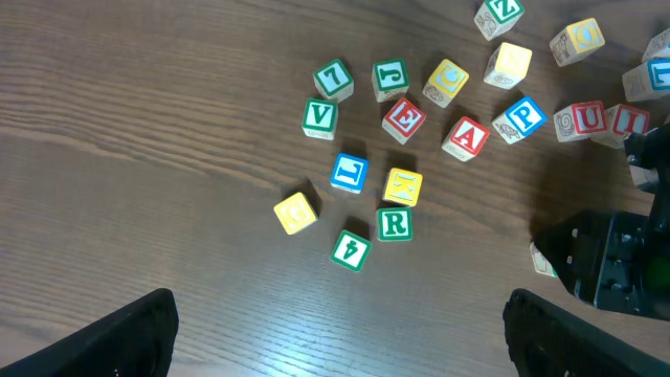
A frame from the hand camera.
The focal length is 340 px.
<question>Tap the yellow-faced cube at pixel column 294, row 211 on its right side, camera view. Does the yellow-faced cube at pixel column 294, row 211 end up farther or closer, relative to the yellow cube at pixel column 403, row 181?</question>
<answer>Farther.</answer>
<question>Suppose the yellow cube at pixel column 403, row 181 was accidentally set down in the yellow-faced cube at pixel column 294, row 211's spot. To return it, should it go right or left in this view?</question>
<answer>Right.</answer>
